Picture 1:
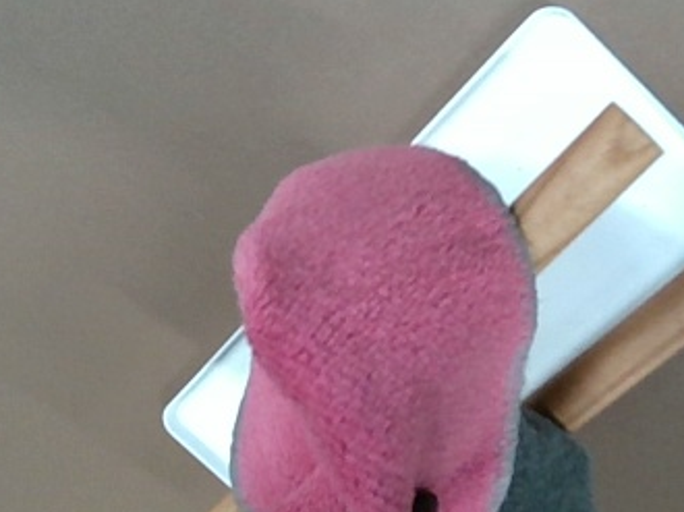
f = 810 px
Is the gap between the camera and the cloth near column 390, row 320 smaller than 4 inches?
no
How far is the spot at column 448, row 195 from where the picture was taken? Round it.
6 inches
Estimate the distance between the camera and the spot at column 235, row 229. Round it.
13 inches
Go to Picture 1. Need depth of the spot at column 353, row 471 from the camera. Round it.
5 inches
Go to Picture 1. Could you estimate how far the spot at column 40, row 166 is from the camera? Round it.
14 inches
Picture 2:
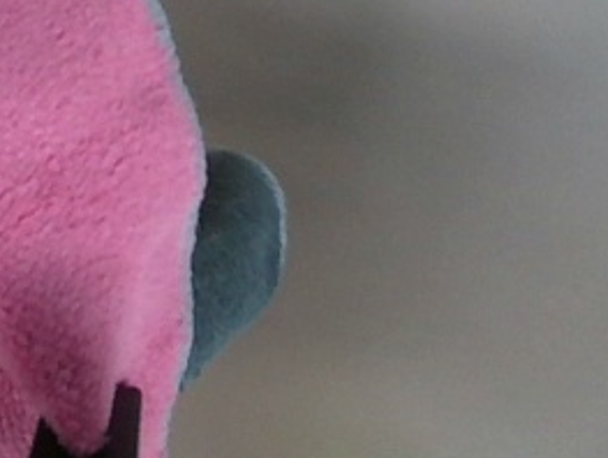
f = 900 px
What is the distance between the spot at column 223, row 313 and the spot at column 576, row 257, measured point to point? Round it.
19 inches
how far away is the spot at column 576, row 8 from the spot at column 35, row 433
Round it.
19 inches
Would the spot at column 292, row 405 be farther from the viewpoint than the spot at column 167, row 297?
yes
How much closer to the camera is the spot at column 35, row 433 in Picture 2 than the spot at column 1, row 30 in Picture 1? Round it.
7 inches
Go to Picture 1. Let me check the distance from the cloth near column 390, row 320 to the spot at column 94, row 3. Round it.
9 inches
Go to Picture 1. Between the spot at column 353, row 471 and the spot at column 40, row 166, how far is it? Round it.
10 inches
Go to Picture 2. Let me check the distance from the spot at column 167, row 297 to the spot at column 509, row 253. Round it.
21 inches
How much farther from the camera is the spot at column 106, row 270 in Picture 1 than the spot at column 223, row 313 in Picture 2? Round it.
4 inches
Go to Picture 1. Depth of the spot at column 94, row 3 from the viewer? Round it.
12 inches
